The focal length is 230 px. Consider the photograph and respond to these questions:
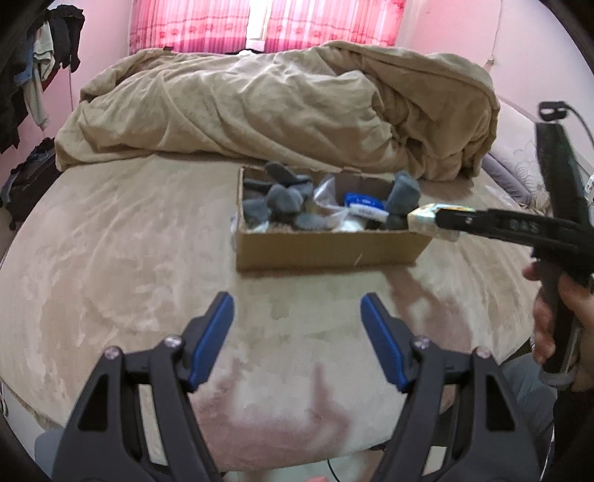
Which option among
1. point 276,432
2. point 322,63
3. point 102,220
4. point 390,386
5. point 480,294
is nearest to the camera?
point 276,432

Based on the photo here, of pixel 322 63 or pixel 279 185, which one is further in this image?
pixel 322 63

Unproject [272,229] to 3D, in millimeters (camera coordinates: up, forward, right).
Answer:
(11, 250, -25)

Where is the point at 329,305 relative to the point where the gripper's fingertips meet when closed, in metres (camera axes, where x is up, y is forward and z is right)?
(-0.037, 0.109, 0.038)

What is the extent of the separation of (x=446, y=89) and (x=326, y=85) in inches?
9.80

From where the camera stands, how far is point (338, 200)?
33.9 centimetres

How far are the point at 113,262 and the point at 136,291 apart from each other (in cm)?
6.2

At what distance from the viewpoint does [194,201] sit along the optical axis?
323 mm

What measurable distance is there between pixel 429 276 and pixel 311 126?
32.7 centimetres

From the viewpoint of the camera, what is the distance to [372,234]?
0.235m

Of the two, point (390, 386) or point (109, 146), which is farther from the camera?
point (109, 146)

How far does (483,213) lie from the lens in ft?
0.427

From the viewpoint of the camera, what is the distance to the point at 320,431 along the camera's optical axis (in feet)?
0.504

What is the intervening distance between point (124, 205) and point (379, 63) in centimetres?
57.6

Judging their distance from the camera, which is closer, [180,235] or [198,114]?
[180,235]

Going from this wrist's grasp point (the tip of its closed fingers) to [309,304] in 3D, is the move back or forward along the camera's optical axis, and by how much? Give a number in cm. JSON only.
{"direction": "forward", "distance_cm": 10.7}

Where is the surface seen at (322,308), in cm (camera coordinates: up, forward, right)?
(-7.4, 23.6, 3.0)

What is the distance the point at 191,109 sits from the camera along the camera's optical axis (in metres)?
0.355

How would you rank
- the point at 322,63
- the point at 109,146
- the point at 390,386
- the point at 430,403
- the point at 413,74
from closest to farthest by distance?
1. the point at 430,403
2. the point at 390,386
3. the point at 413,74
4. the point at 109,146
5. the point at 322,63

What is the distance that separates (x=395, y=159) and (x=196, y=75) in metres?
0.484

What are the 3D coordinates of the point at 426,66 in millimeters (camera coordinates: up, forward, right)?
(339, 292, 257)

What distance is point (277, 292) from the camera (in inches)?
9.45

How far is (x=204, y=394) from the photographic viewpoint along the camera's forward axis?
0.157 m

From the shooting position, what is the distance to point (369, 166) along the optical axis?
0.459 meters

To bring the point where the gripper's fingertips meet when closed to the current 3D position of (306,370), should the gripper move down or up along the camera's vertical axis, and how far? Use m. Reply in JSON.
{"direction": "down", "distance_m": 0.090}

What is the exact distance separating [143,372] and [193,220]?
0.260 metres

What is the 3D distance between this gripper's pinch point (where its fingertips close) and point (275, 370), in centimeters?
10.4
